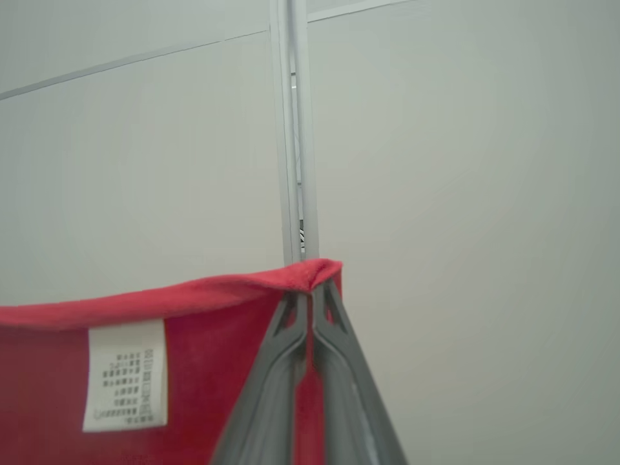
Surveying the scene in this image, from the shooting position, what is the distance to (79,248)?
806 mm

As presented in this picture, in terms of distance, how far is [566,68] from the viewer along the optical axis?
0.575 metres

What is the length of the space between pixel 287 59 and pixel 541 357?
2.519 feet

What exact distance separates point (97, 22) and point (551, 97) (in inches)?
41.65

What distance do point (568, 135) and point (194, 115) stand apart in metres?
0.754

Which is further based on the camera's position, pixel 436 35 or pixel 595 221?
pixel 436 35

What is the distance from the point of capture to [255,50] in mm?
730

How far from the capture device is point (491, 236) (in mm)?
586

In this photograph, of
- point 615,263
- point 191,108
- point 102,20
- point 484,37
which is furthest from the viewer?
point 102,20

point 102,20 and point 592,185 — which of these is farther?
point 102,20

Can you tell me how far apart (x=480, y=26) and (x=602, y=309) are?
1.814 feet

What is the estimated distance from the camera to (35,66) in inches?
34.66

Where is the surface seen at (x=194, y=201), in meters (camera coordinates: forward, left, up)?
(0.739, 0.268, 0.070)

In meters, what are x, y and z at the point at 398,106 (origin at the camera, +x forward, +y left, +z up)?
(0.644, -0.171, 0.244)

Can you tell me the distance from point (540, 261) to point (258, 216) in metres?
0.546

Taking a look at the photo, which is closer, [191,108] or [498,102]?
[498,102]

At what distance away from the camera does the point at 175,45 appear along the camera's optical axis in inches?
30.80

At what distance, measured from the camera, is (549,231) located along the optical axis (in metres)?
0.563

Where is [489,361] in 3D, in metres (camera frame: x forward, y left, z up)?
(0.569, -0.327, -0.236)

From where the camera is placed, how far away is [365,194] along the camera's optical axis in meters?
0.648

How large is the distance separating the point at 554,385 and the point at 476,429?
6.23 inches

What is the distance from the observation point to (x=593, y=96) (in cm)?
56.0

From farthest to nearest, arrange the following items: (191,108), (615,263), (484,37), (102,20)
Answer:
1. (102,20)
2. (191,108)
3. (484,37)
4. (615,263)
